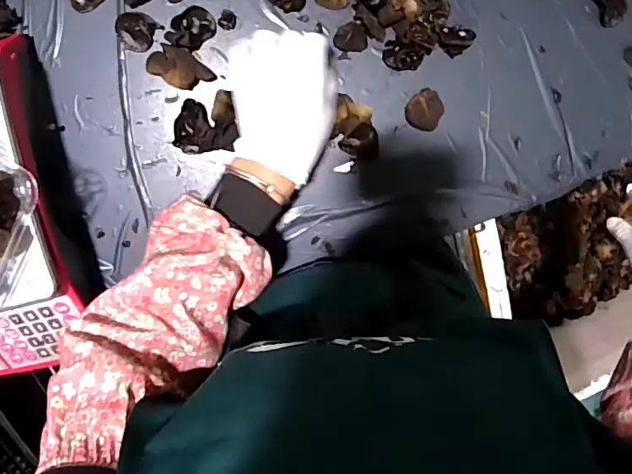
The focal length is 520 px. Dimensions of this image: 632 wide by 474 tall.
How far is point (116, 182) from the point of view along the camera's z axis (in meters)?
0.484

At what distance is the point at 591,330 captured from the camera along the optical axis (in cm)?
88.3

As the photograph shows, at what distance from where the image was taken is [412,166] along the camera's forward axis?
503mm

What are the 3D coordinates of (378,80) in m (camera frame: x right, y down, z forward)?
(0.062, -0.150, 0.486)

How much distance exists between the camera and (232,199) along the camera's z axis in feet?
1.290

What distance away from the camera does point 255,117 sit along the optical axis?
1.348 ft

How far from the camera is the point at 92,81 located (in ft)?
1.527

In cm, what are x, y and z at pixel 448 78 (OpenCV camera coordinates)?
(13.4, -15.5, 49.0)

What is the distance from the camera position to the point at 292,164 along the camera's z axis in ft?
1.337

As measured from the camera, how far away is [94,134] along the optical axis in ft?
1.552

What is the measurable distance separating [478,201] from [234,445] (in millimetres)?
373

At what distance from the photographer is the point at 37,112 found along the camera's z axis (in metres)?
0.432

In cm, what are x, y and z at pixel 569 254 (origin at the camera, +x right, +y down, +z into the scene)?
(48.2, 4.7, 90.9)
